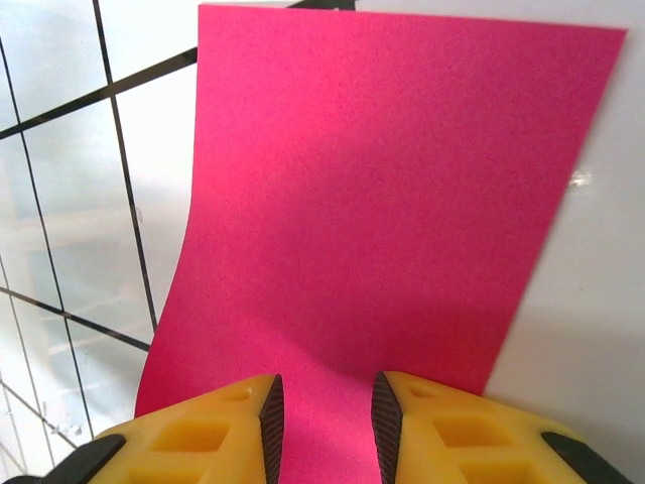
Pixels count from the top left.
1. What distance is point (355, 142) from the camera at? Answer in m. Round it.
0.08 m
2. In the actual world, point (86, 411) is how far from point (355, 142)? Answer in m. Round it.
0.24 m
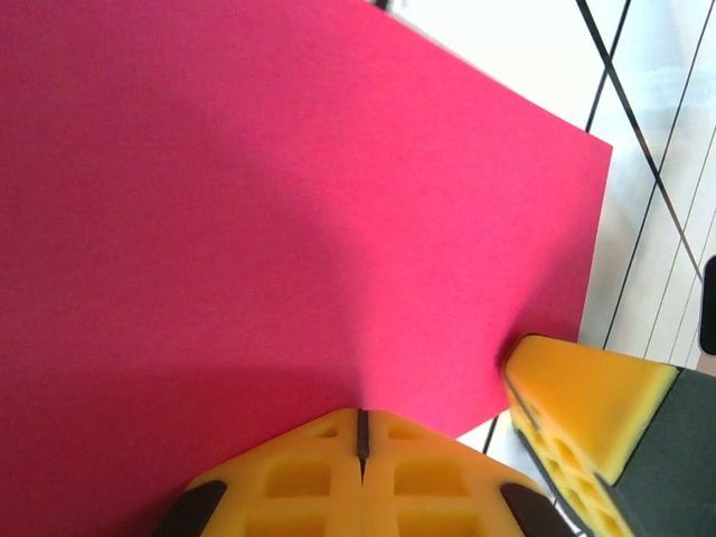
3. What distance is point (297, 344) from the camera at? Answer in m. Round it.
0.08 m
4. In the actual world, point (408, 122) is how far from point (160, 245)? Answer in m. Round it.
0.05 m
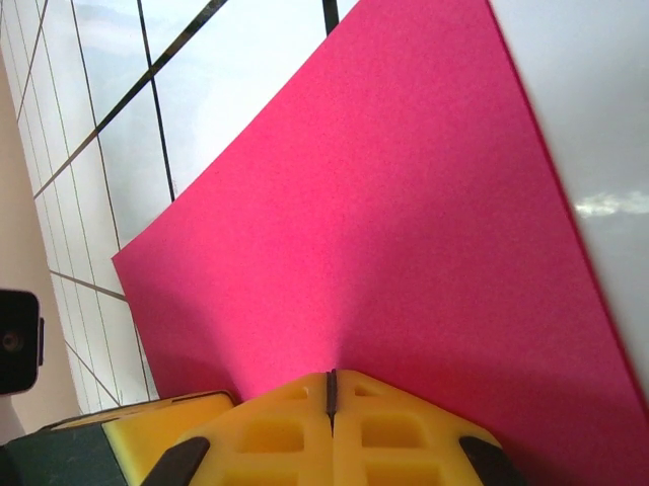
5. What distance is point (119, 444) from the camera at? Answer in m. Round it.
0.12 m
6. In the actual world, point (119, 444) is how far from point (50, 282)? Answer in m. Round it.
0.56 m
